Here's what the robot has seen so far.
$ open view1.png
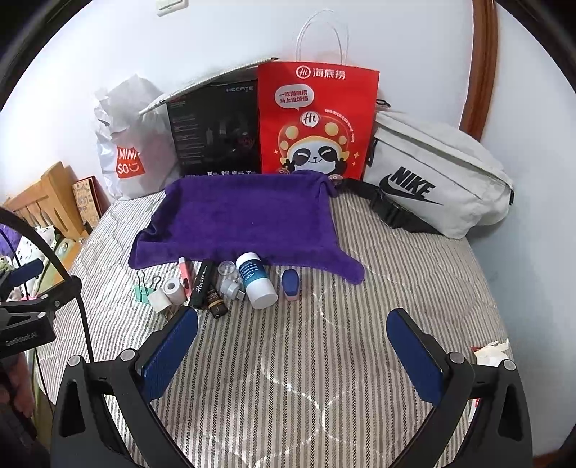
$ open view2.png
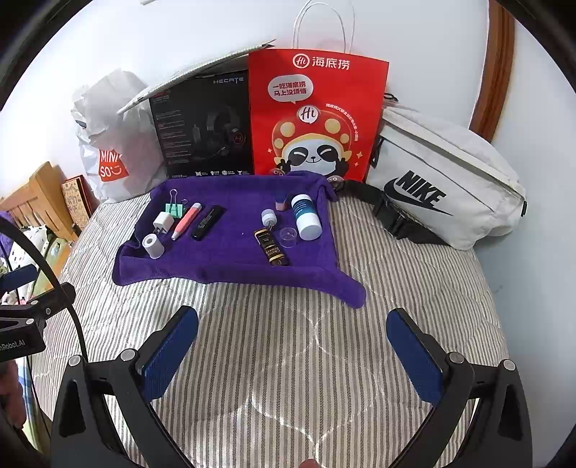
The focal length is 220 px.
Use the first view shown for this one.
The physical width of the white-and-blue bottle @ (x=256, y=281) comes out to 3.6 cm.
